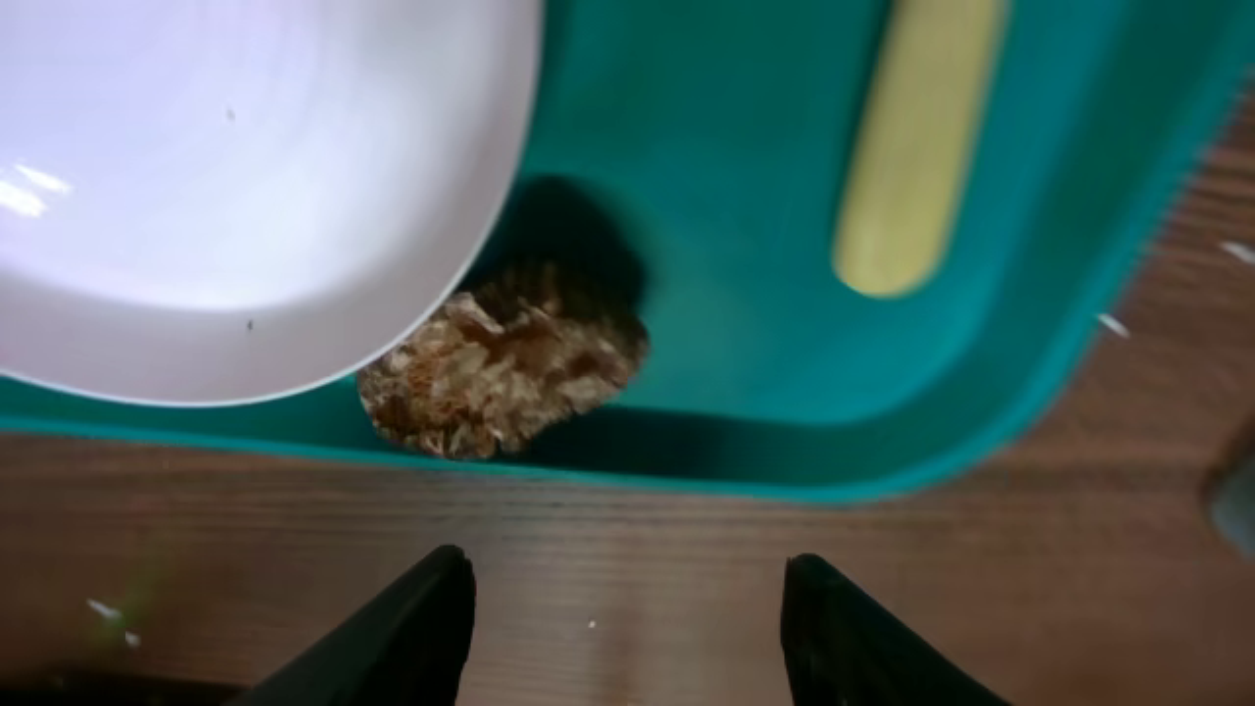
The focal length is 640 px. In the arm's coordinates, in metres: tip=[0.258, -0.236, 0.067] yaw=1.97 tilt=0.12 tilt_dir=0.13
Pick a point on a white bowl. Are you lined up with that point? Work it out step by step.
White bowl: pixel (263, 146)
Where the gripper would land: (633, 384)
Gap right in the image ≈ -0.078 m
Gap up in the image ≈ 0.045 m
Image right, in the arm's axes = (cos(yaw), sin(yaw)) = (cos(1.97), sin(1.97)) = (-0.389, 0.921)
Image up, in the arm's axes = (-sin(yaw), cos(yaw)) = (-0.921, -0.389)
Move = gap right × image right + gap up × image up = -0.078 × (-0.389, 0.921) + 0.045 × (-0.921, -0.389) = (-0.011, -0.089) m
Goal = tip + move = (0.258, -0.236) + (-0.011, -0.089) = (0.247, -0.325) m
Length of the move = √((-0.011)² + (-0.089)²) = 0.090 m
Lined up (within 0.02 m)? 0.090 ≥ 0.02, so no
